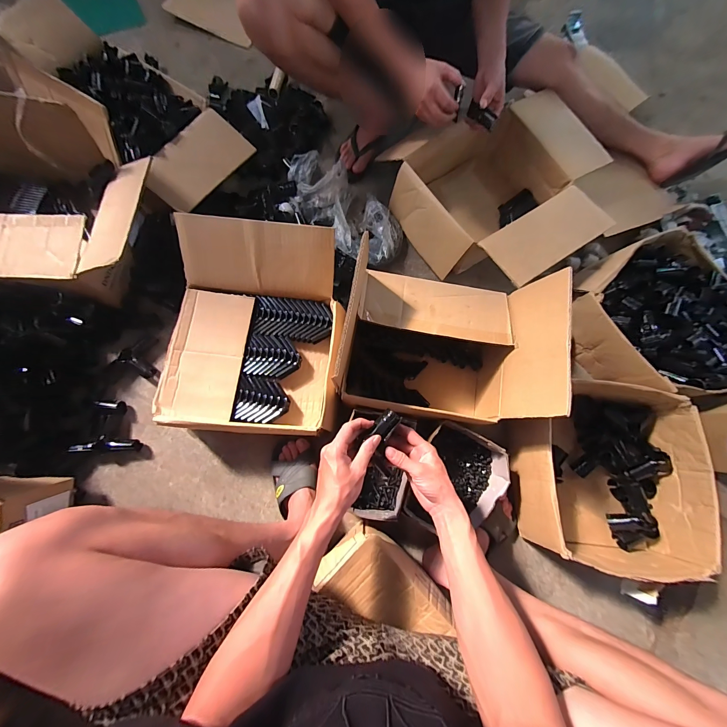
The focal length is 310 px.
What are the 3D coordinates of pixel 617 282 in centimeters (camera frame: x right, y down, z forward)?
(56.8, -18.0, 70.5)

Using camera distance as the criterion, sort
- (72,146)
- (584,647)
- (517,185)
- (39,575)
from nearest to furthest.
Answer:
(39,575), (584,647), (72,146), (517,185)

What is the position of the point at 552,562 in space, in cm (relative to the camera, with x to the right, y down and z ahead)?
(39.8, 41.9, 66.4)

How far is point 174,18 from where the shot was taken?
3.283 feet

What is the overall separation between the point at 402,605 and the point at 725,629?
705 mm

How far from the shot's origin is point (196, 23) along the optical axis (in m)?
1.002

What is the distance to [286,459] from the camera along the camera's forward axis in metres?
0.679

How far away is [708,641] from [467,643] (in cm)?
66.9

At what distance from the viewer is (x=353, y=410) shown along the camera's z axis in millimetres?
644

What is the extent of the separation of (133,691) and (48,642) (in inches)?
3.80

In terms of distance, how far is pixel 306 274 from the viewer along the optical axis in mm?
633

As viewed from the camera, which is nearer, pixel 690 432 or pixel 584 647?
pixel 584 647

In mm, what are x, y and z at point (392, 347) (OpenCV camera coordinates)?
(67, -38, 733)

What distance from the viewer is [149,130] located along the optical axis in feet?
2.367

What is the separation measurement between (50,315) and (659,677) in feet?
3.693

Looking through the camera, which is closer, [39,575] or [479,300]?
[39,575]

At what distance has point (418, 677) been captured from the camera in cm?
34.5

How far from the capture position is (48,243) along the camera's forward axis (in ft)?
2.135

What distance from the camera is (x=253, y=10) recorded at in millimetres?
582

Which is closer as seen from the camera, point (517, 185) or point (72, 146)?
point (72, 146)

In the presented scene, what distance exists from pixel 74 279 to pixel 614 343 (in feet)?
3.715

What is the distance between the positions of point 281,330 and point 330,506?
0.377m

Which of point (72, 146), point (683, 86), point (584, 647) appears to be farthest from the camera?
point (683, 86)
